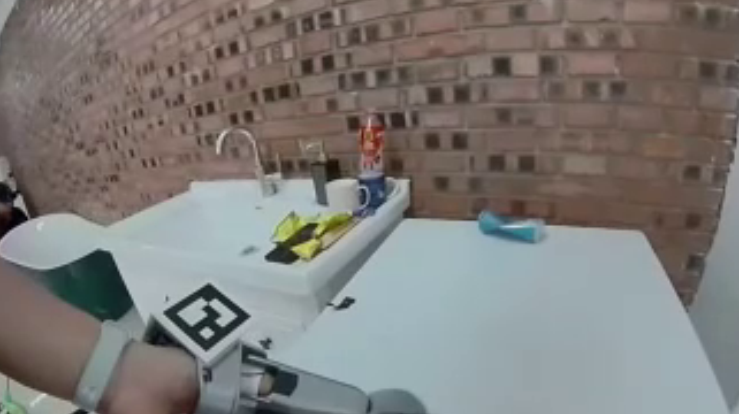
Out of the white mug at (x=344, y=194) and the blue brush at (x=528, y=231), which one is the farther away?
white mug
